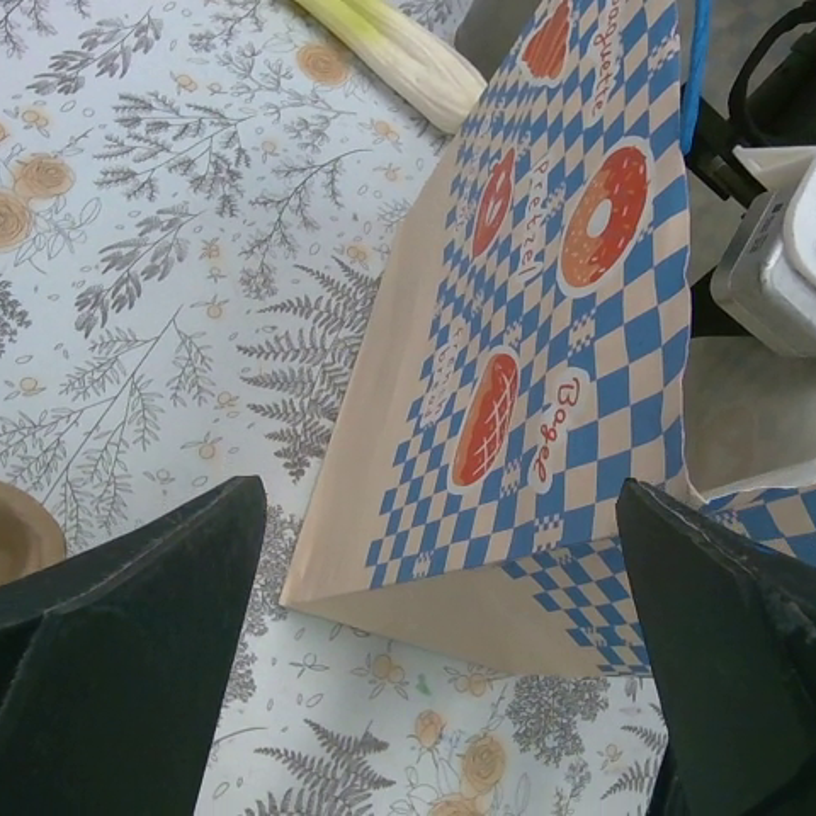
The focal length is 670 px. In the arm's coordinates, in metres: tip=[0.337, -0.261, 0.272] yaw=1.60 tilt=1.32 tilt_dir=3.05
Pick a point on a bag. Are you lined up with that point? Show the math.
Bag: pixel (519, 383)
Spot straight below the gripper: (255, 618)
Offset right in the picture: about 0.043 m
Offset up in the picture: about 0.052 m
Picture right, in the arm's axes = (cos(yaw), sin(yaw)) = (cos(1.60), sin(1.60)) = (-0.029, 1.000)
Picture up, in the arm's axes = (-sin(yaw), cos(yaw)) = (-1.000, -0.029)
Move = offset right * picture right + offset up * picture up = 0.043 * (-0.029, 1.000) + 0.052 * (-1.000, -0.029) = (-0.053, 0.041) m
Target = tip + move = (0.337, -0.261) + (-0.053, 0.041) = (0.284, -0.220) m
Distance to move = sqrt((-0.053)^2 + 0.041^2) = 0.067 m
Lined up (within 0.02 m)? 0.067 >= 0.02, so no
